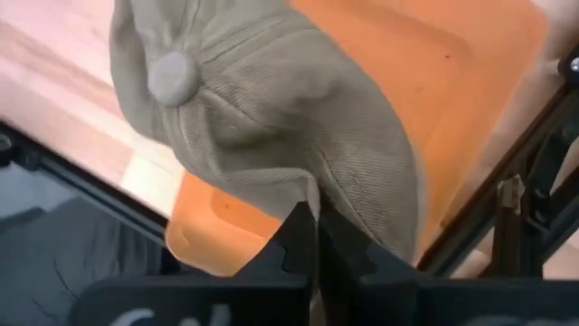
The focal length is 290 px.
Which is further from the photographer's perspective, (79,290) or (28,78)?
(79,290)

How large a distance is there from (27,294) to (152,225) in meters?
0.401

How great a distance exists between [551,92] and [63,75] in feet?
1.471

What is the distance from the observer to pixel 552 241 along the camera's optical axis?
0.239 metres

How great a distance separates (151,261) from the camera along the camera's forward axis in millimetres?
563

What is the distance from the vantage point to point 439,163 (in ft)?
0.903

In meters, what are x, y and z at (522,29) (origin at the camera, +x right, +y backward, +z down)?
(0.190, -0.239, -0.108)

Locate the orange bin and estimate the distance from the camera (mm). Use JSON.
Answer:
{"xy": [452, 82], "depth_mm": 255}

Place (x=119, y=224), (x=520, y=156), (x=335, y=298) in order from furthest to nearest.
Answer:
(x=119, y=224)
(x=520, y=156)
(x=335, y=298)

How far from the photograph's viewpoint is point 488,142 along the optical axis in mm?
265

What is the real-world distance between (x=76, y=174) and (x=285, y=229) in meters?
0.330

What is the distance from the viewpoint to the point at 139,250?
1.787 feet

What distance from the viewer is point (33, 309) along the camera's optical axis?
1.695ft

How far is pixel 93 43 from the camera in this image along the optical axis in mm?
277

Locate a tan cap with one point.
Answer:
[272, 119]

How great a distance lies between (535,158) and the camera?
22.5 cm

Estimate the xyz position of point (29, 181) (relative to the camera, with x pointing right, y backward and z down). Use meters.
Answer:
(-0.286, -0.321, 0.021)

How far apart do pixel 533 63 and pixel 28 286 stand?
775mm

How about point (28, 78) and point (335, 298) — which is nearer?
point (335, 298)
